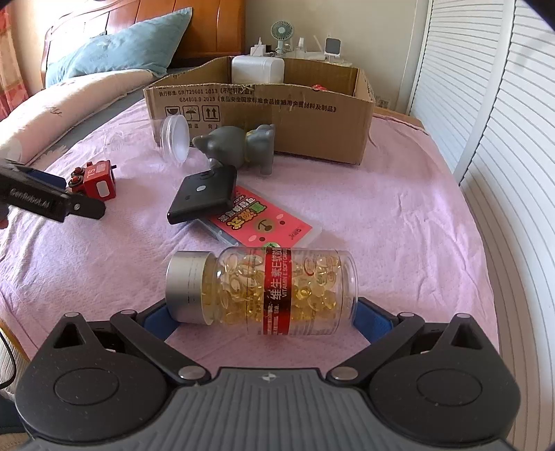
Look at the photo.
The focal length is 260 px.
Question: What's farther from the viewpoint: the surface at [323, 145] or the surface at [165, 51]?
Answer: surface at [165, 51]

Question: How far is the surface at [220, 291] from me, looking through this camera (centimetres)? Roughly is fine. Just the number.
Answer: 11

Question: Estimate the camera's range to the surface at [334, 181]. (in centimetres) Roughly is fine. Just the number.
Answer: 24

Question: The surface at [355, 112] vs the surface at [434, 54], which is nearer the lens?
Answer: surface at [355, 112]

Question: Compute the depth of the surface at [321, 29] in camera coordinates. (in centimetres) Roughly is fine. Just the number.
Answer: 92

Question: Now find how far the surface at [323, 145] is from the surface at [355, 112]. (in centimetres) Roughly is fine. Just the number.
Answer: 5

